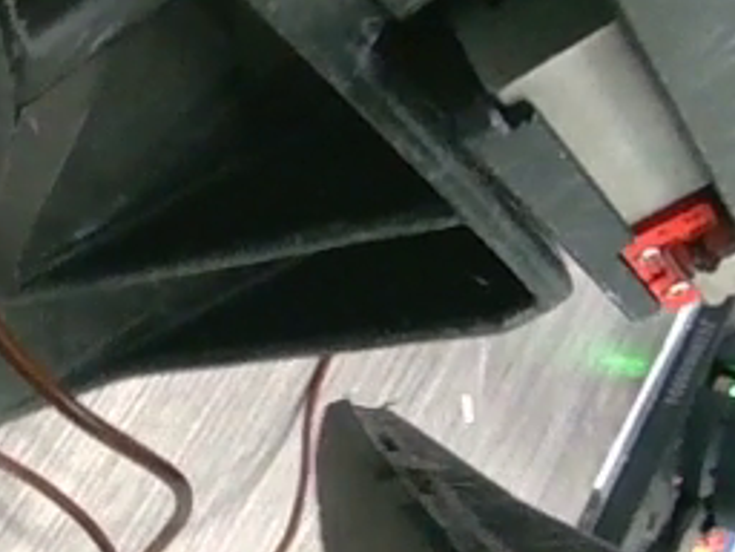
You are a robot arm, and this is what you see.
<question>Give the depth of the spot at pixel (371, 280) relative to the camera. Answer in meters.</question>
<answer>Approximately 0.132 m.</answer>
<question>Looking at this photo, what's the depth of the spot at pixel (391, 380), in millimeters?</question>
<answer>It's roughly 266 mm from the lens.</answer>
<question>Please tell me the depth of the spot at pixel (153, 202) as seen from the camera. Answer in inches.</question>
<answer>4.6 in, roughly.</answer>
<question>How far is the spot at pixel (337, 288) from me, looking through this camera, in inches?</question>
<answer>Approximately 5.3 in.</answer>
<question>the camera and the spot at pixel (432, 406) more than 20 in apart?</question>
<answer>no</answer>
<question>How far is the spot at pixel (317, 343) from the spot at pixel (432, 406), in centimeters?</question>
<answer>I'd say 15.4 cm.</answer>
